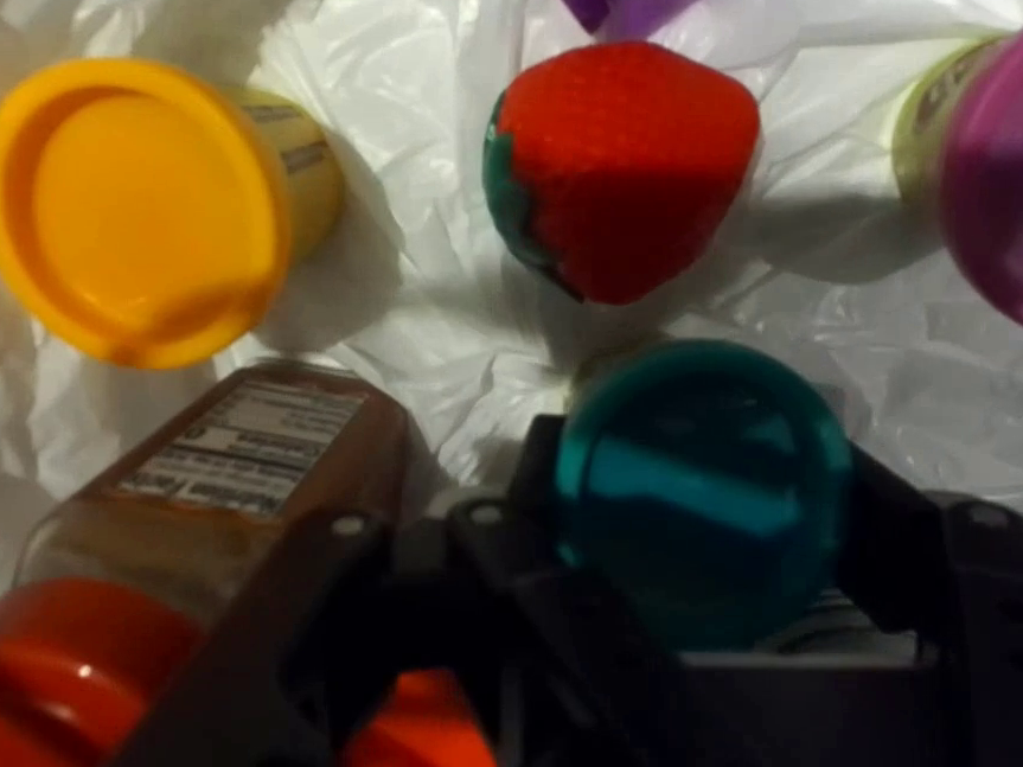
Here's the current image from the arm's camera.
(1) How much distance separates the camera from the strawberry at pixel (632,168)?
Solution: 14.3cm
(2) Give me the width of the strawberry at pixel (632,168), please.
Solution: 4.4cm
